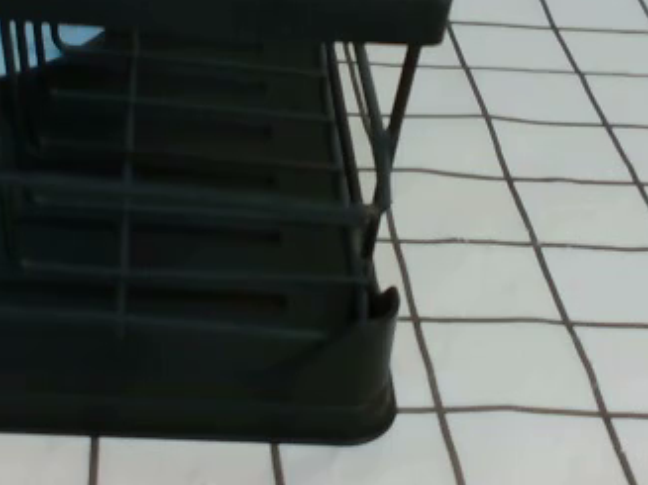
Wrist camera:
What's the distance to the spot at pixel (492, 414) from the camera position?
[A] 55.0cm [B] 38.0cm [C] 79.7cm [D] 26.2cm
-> B
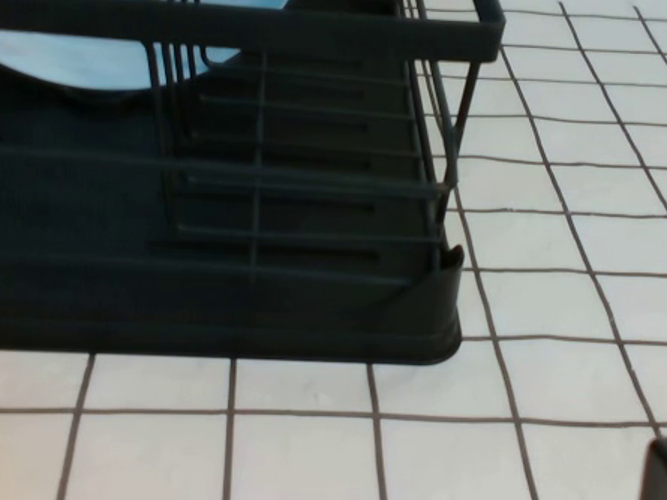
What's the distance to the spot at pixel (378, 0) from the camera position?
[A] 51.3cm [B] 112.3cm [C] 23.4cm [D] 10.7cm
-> A
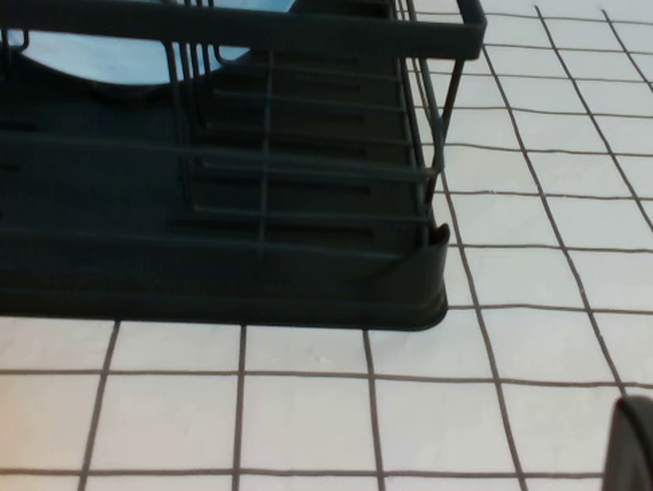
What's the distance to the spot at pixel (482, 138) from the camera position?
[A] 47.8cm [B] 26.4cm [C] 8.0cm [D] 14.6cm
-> A
